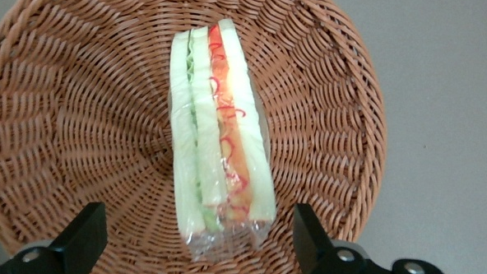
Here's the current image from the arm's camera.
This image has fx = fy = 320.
If this photo were flipped left to right, which half would the part of the basket at (59,93) appear in, left or right?
right

A vertical line starts at the photo's centre and slides sideways. To cross the basket at (59,93) before reaching a side edge, which way should it slide, right or left?
left

